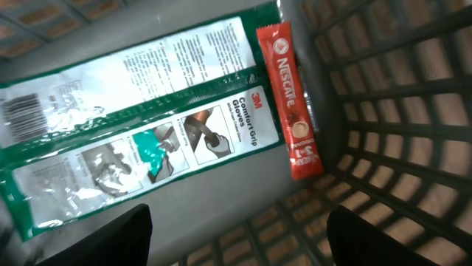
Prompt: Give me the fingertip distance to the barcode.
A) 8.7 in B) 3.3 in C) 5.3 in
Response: A) 8.7 in

